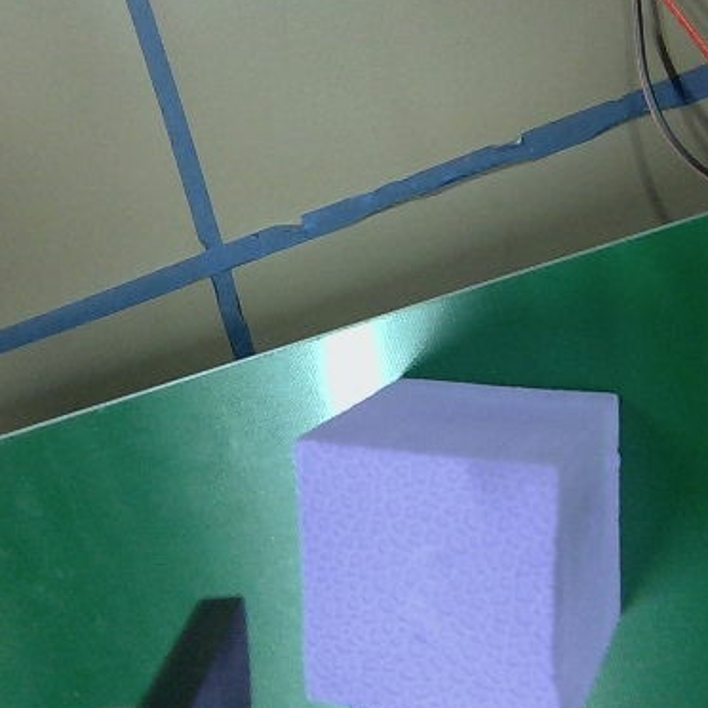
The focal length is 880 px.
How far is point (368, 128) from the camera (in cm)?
31.6
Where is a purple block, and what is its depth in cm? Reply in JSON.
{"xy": [461, 587], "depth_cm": 18.4}
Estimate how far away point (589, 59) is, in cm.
28.6
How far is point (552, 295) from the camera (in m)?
0.225
